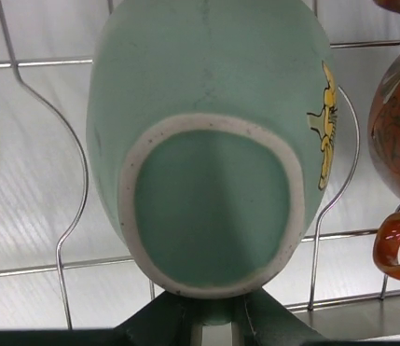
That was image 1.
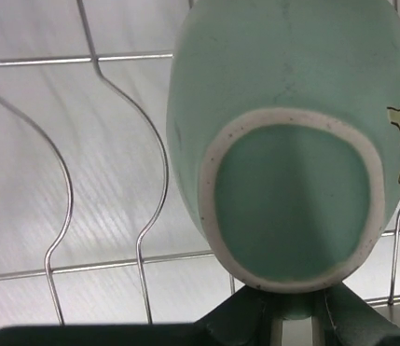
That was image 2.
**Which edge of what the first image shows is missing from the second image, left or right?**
right

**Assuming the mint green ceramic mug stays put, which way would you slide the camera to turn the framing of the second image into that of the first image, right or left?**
right

